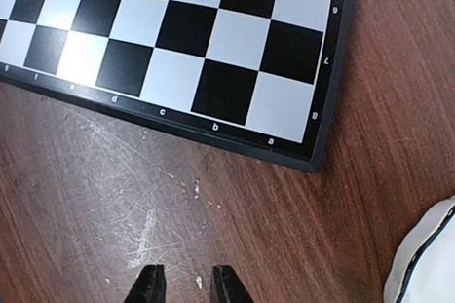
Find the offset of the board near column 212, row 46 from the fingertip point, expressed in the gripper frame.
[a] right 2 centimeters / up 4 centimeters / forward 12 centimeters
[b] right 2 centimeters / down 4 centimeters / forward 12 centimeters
a
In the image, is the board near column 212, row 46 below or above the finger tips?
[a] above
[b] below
a
